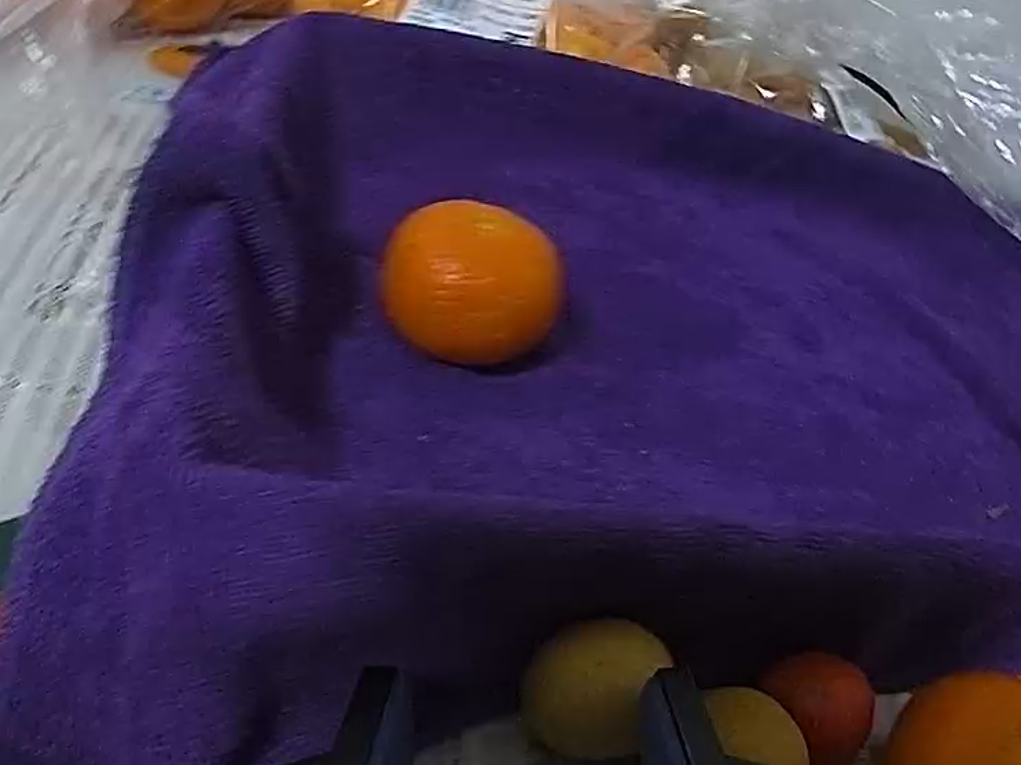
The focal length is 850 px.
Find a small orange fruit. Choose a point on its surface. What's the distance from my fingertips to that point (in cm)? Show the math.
Where the fingertips would meet: pixel (523, 696), depth: about 13.1 cm
Small orange fruit: pixel (466, 276), depth: about 17.5 cm
Ahead = object depth - fingertip depth = 17.5 - 13.1 = 4.4 cm
Right of the fingertips: about -1.2 cm
Down from the fingertips: about -7.7 cm
Distance = sqrt(ahead^2 + right^2 + down^2) = sqrt(4.4^2 + (-1.2)^2 + (-7.7)^2) = 8.9 cm
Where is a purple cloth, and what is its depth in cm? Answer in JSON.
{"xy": [779, 431], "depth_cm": 20.8}
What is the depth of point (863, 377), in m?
0.238
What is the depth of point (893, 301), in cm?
27.4
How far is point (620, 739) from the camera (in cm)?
12.5
